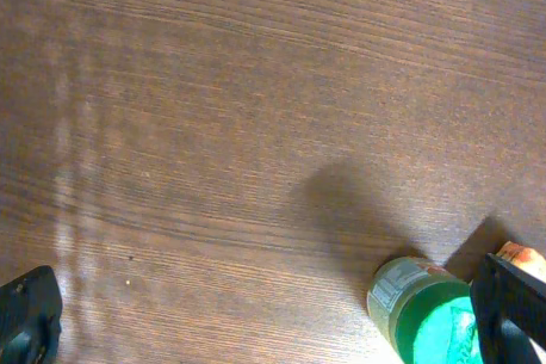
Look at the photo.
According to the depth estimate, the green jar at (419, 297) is 9.4 inches from the camera.
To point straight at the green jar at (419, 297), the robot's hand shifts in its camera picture down.
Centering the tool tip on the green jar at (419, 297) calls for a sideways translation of 4.0 inches right.
